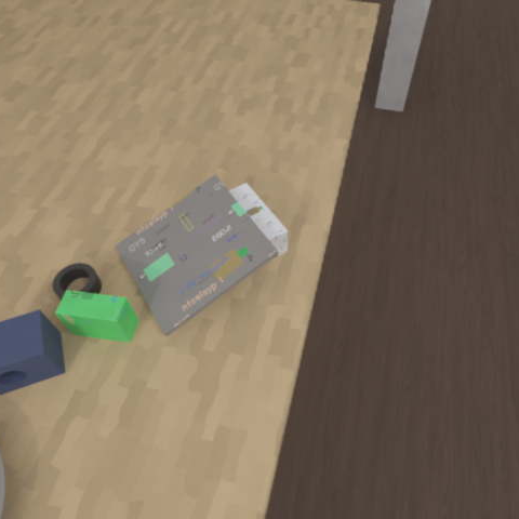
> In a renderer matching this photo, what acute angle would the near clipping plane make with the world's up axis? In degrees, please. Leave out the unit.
54
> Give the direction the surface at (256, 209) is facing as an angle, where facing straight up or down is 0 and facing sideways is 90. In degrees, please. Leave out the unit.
0
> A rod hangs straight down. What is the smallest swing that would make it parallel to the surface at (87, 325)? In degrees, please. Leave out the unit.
0
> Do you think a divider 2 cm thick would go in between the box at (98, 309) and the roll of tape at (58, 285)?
Nope
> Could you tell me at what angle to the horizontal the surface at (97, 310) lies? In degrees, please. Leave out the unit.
0
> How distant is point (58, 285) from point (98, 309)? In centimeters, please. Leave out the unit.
9
